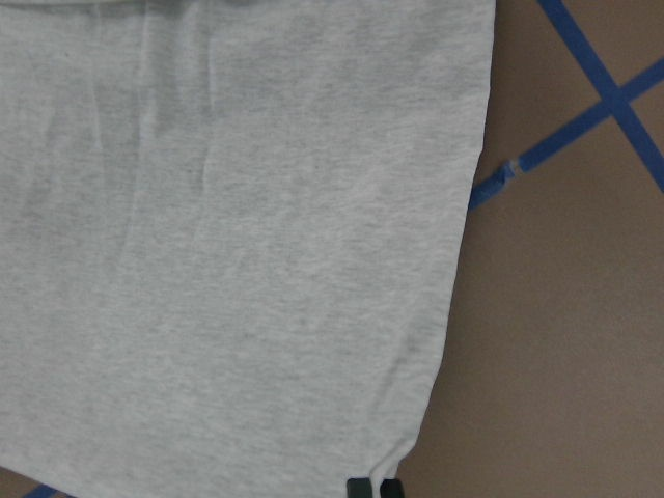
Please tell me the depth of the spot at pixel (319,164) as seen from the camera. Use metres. About 0.260 metres from the camera.
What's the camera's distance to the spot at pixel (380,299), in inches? Roughly 9.8 inches.
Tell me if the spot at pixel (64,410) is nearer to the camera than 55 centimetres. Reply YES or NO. YES
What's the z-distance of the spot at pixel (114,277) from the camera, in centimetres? Looks like 27.6 centimetres.
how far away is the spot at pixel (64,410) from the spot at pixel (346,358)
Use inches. It's about 6.7 inches.
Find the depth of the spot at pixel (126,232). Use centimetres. That's 27.4 centimetres.
